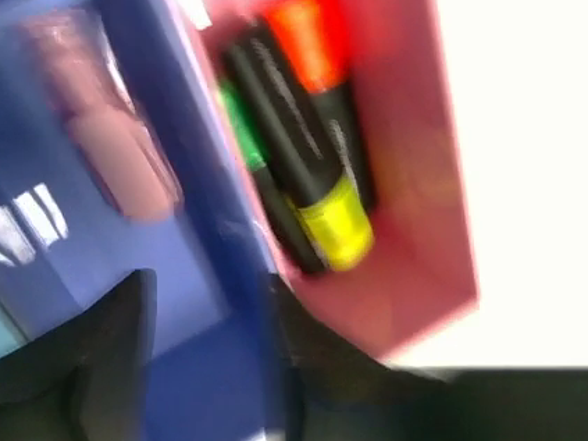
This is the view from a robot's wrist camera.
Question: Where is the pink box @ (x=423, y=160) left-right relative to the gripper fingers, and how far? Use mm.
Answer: right: 78 millimetres

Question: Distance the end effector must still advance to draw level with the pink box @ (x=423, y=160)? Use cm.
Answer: 6.4 centimetres

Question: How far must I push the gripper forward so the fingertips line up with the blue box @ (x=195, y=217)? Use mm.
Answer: 67 millimetres

